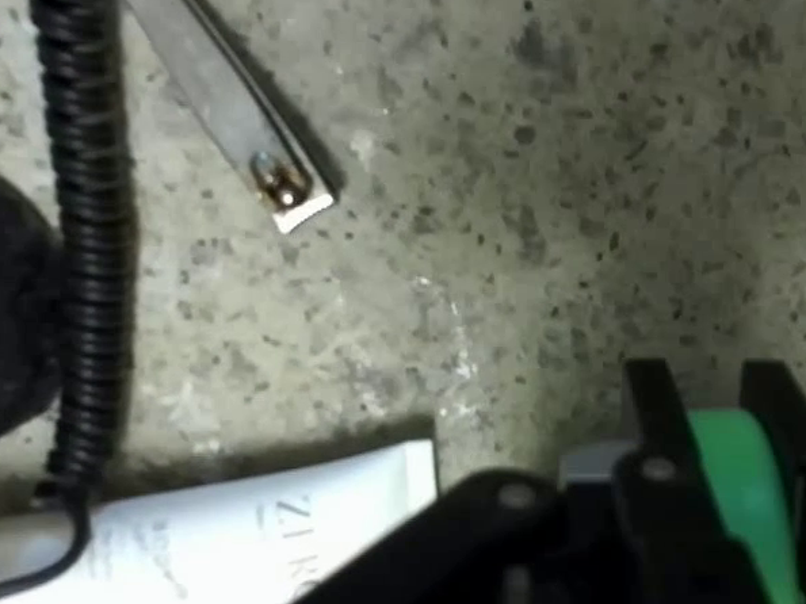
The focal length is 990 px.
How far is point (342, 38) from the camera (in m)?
0.183
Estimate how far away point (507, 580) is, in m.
0.114
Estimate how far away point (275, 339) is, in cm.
20.2
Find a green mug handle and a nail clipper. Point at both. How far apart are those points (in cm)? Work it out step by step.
Green mug handle: at (749, 504), depth ≈ 14.2 cm
Nail clipper: at (224, 77), depth ≈ 17.7 cm
Offset in the image plane ≈ 11.0 cm
Depth offset = 17.7 − 14.2 = 3.5 cm
Straight-line distance = √(offset in the image plane² + depth offset²) = √(11.0² + 3.5²) = 11.5 cm
